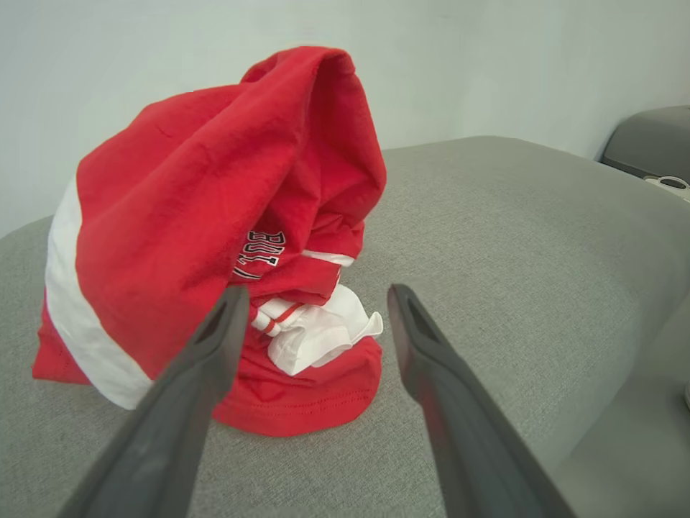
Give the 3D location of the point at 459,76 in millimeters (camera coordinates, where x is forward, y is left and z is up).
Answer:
(746, -230, 365)

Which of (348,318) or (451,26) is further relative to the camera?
(451,26)

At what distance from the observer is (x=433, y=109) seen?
0.760m

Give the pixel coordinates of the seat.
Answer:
(517,215)

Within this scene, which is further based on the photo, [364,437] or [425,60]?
[425,60]

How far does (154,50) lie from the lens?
0.455m

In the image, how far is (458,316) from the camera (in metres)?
0.310

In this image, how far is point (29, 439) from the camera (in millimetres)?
184

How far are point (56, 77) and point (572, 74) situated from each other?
1.119m

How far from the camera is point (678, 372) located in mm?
768

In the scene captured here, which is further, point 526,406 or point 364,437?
point 526,406

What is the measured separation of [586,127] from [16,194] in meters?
1.510

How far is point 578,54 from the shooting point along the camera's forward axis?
927 mm

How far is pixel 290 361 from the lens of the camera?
191 mm

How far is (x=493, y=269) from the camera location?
375mm

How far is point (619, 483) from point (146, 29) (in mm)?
957

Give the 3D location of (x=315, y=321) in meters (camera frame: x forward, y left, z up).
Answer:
(0.200, 0.016, -0.036)

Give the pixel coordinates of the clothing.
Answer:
[195, 215]

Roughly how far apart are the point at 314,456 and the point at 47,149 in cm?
51.4
